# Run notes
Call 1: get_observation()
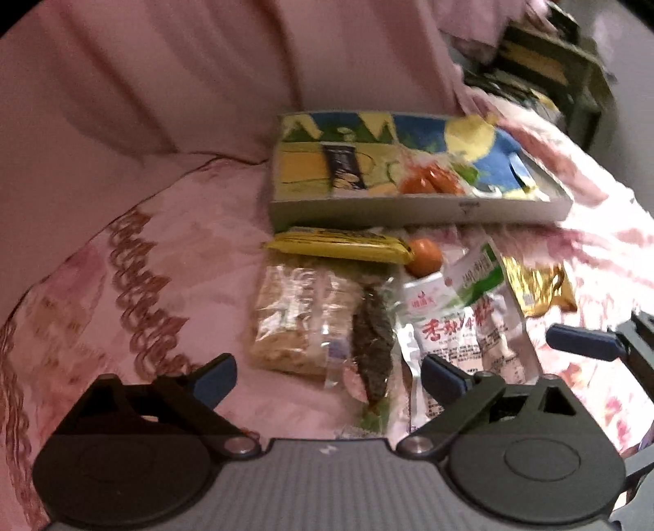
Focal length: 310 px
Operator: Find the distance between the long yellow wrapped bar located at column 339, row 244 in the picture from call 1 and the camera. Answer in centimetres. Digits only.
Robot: 21.6
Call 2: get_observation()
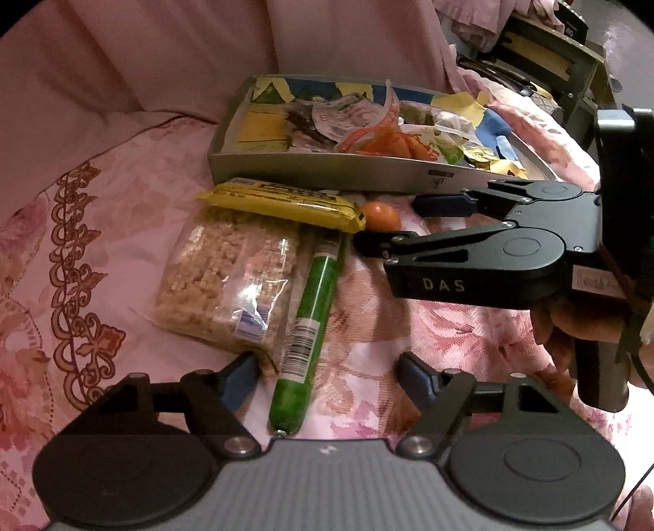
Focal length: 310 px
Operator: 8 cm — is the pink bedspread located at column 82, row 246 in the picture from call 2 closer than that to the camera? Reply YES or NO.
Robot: NO.
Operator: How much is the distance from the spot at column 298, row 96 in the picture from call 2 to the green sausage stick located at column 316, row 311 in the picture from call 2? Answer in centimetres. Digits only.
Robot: 34.2
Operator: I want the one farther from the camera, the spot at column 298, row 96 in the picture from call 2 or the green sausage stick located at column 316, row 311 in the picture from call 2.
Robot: spot at column 298, row 96 in the picture from call 2
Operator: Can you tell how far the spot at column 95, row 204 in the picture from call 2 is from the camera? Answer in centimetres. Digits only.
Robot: 19.3
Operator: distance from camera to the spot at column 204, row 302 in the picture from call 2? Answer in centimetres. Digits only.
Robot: 15.0
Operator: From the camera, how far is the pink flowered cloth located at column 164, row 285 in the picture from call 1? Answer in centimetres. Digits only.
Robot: 21.7
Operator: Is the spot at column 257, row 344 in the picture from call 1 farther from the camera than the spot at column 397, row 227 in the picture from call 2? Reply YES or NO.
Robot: NO.
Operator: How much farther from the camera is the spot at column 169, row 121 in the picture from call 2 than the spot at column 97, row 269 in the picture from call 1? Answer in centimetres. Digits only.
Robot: 7.1
